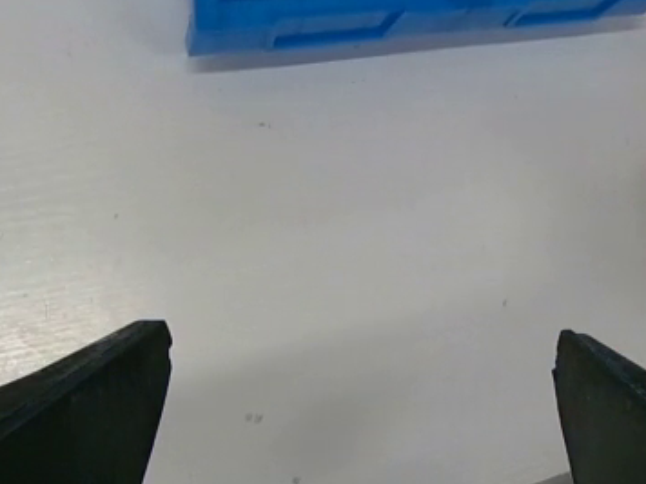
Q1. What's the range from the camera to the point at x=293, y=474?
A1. 37.6 centimeters

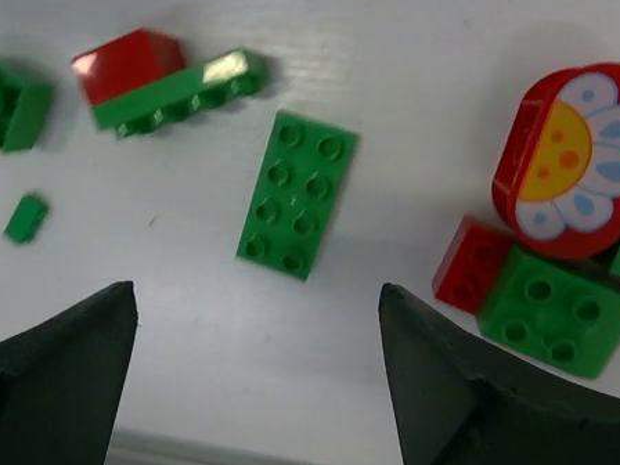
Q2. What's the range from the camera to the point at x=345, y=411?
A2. 24.4 centimeters

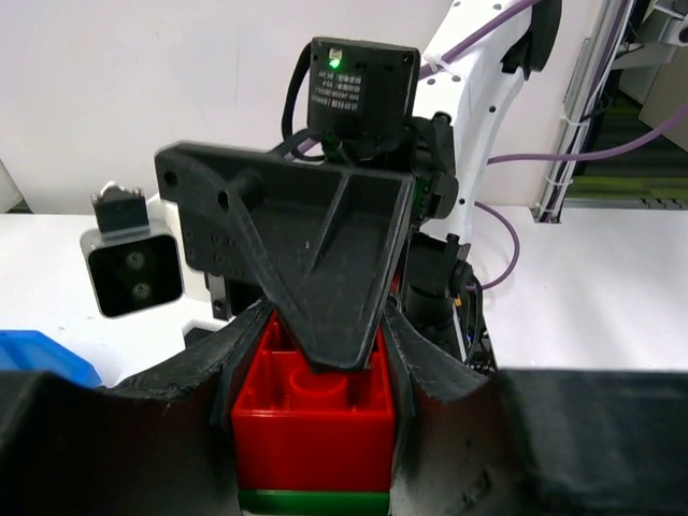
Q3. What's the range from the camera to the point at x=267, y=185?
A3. 16.1 centimeters

